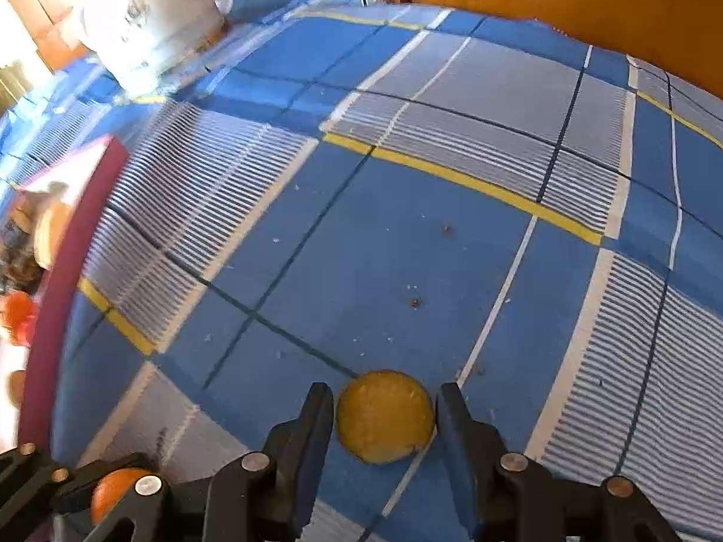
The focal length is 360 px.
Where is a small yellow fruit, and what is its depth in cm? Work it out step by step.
Position in the image: (383, 415)
Edge pixels: (337, 422), (432, 411)
Apparent span = √((432 − 337)² + (422 − 411)²) = 96 px
Actual span ≈ 2.9 cm
Depth = focal length × actual span / apparent span = 360 × 2.9 / 96 = 10.9 cm
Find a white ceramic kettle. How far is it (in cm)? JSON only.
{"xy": [143, 33], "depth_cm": 23.3}
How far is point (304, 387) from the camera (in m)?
0.146
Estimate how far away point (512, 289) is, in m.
0.152
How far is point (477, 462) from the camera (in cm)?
7.8
